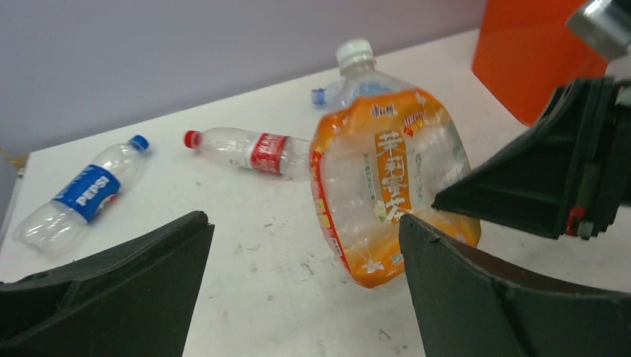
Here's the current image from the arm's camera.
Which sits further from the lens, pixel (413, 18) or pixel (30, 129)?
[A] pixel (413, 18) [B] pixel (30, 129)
A
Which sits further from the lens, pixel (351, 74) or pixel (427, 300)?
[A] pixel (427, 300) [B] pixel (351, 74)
B
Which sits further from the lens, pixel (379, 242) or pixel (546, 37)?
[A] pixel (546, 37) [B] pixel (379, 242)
A
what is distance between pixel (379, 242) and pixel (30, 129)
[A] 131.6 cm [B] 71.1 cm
B
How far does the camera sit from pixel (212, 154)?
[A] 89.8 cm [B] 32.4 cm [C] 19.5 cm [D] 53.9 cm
D
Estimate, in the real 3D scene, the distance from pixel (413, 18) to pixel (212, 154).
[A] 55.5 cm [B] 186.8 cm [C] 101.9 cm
A
